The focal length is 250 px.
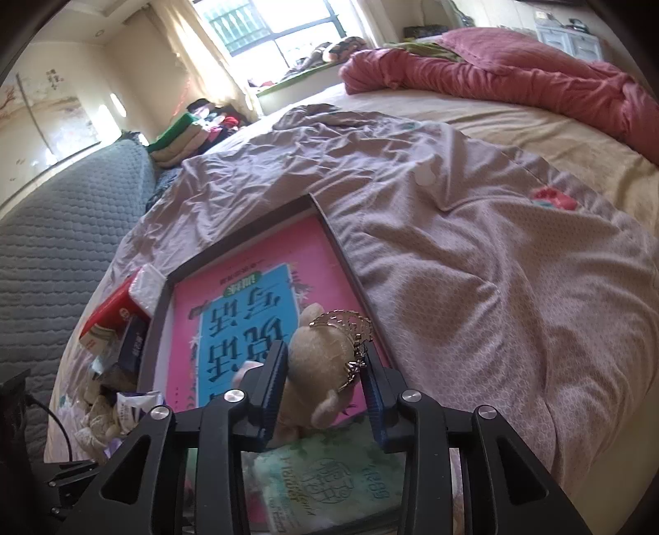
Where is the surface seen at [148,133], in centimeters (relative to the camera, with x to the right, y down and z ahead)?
(-178.8, -150.5, 179.4)

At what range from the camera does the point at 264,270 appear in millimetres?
264

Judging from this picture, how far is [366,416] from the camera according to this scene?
10.9 centimetres

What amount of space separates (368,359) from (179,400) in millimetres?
197

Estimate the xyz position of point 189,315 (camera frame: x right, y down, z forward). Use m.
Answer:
(-0.160, 0.040, 0.269)

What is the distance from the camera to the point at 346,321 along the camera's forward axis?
0.408ft

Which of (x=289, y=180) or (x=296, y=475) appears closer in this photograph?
(x=296, y=475)

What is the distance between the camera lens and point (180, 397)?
7.65 inches

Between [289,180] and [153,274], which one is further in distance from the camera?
[289,180]

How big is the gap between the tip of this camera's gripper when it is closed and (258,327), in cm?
10.3

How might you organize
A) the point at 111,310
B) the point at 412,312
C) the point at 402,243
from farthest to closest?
1. the point at 111,310
2. the point at 402,243
3. the point at 412,312

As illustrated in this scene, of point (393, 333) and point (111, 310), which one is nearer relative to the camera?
point (393, 333)

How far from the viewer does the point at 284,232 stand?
0.295 metres

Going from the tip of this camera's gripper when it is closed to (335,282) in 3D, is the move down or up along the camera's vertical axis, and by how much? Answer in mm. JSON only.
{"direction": "up", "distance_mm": 36}

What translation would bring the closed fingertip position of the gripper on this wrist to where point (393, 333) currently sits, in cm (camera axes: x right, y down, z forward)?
(4.2, -0.4, 2.3)

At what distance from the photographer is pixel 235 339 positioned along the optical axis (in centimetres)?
21.6

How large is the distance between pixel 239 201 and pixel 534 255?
46.0cm

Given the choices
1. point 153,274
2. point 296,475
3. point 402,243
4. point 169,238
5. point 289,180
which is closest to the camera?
point 296,475

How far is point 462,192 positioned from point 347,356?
0.215m

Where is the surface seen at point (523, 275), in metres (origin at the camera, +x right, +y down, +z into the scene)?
(0.128, -0.004, 0.127)

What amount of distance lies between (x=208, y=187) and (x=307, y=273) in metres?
0.491

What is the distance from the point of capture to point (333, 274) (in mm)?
222

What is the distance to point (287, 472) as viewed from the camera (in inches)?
3.94

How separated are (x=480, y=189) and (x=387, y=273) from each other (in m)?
0.148

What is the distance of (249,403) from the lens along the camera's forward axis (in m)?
0.073

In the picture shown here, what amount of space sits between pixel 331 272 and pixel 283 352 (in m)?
0.125

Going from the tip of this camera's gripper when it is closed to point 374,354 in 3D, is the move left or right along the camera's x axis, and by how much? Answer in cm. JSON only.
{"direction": "right", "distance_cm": 2.0}
